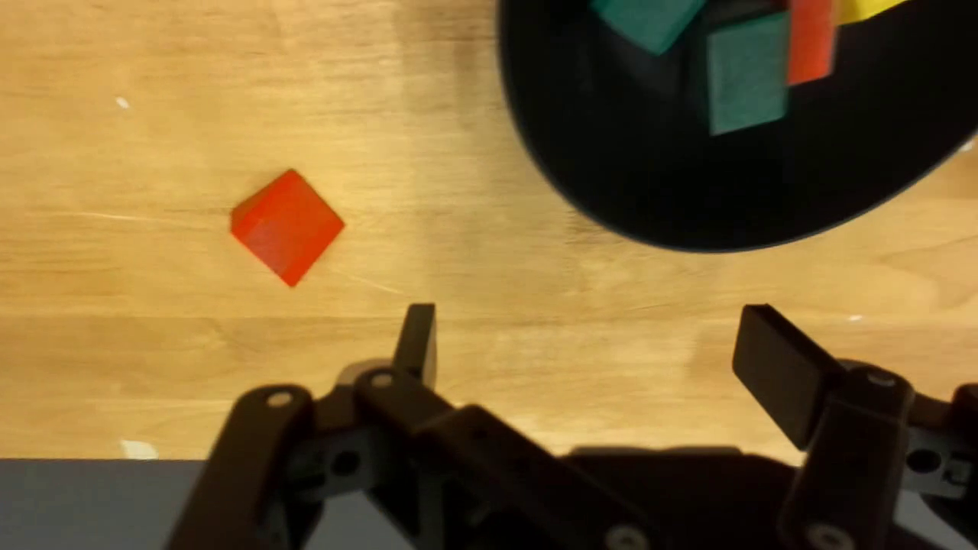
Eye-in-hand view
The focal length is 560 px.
Would the narrow red block @ (286, 224) go between two walls 2 cm apart?
A. Yes
B. No
B
Out of the narrow red block @ (286, 224) and the green block @ (749, 39), which is closer in?
A. the green block
B. the narrow red block
A
